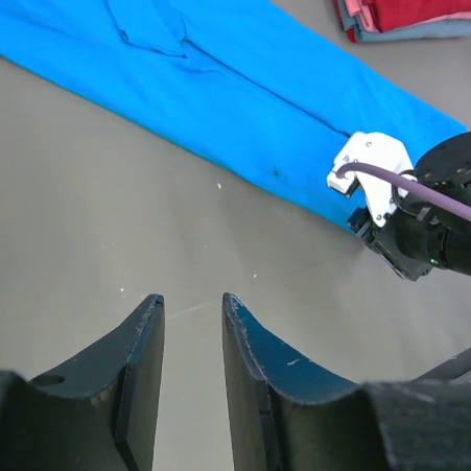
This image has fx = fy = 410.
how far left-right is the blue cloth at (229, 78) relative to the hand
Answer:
Right by 41 mm
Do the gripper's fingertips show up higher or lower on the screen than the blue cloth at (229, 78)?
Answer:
Lower
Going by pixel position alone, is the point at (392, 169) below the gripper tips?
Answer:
No
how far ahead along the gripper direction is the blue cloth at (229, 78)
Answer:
About 369 mm
